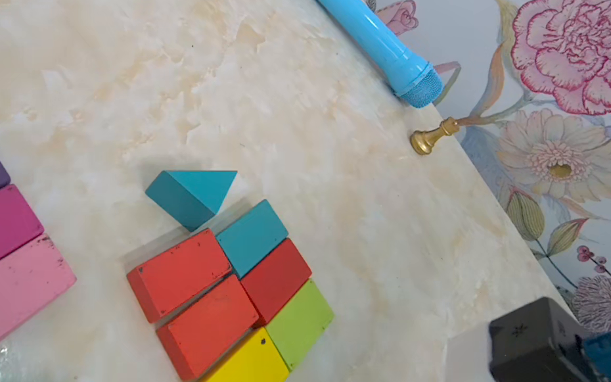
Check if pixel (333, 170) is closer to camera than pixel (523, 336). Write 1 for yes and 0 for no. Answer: 0
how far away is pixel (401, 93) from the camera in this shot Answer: 57 cm
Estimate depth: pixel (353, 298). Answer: 37 cm
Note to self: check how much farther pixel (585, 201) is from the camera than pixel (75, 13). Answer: 38 cm
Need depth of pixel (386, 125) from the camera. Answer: 54 cm
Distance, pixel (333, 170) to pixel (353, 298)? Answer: 11 cm
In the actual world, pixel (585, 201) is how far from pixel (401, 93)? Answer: 28 cm
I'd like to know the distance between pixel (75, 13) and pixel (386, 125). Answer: 36 cm
